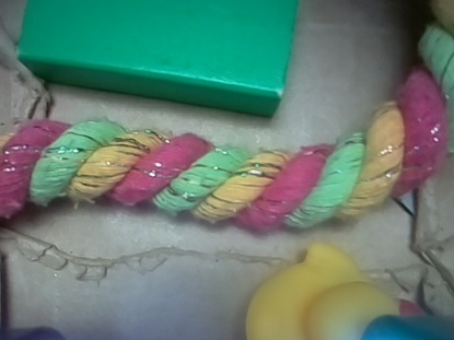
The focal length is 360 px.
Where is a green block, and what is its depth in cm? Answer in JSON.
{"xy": [178, 28], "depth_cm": 8.0}
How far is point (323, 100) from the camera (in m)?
0.09
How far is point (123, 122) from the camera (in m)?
0.09
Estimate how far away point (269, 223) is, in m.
0.08
